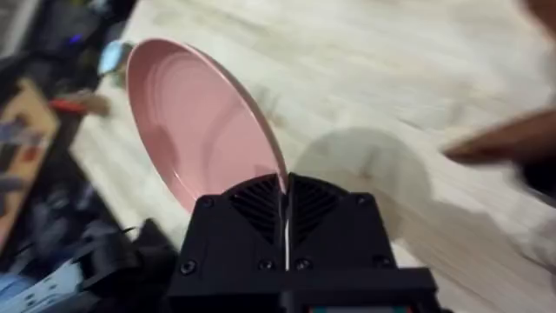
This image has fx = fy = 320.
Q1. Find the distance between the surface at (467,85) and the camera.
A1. 369 mm

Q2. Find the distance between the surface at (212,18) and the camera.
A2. 660 mm

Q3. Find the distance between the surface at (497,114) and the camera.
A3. 348 mm

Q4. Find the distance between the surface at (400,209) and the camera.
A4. 384 mm

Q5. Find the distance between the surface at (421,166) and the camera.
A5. 380 mm

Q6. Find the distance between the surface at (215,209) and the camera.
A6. 156 mm

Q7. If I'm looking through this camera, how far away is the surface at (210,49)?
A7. 642 mm

